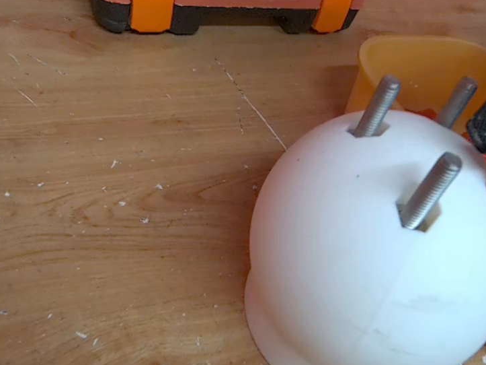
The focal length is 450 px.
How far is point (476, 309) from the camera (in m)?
0.17
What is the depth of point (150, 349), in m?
0.22
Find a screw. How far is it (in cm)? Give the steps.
Pixel: (429, 190)
Edges: (403, 226), (456, 155)
Span in the image = sqrt((456 - 403)**2 + (226 - 155)**2) = 89 px
True span ~ 2.8 cm
Distance from the camera = focal length * true span / span in the image = 450 * 2.8 / 89 = 14.2 cm
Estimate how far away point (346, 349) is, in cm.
17.1
